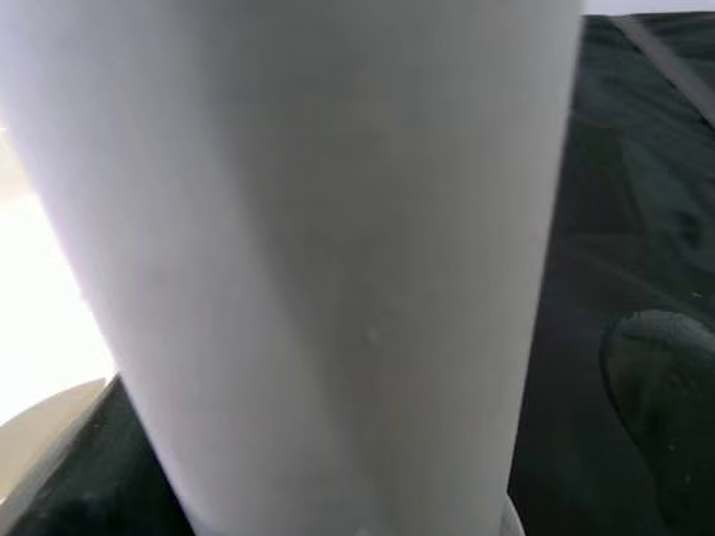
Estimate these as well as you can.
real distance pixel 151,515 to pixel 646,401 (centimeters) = 7
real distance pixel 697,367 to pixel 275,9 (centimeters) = 7
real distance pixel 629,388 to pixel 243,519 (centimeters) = 6
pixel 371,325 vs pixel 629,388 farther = pixel 629,388
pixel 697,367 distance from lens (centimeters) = 7
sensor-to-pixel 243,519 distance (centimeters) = 6
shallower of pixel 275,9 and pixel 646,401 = pixel 275,9
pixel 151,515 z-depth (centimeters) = 6
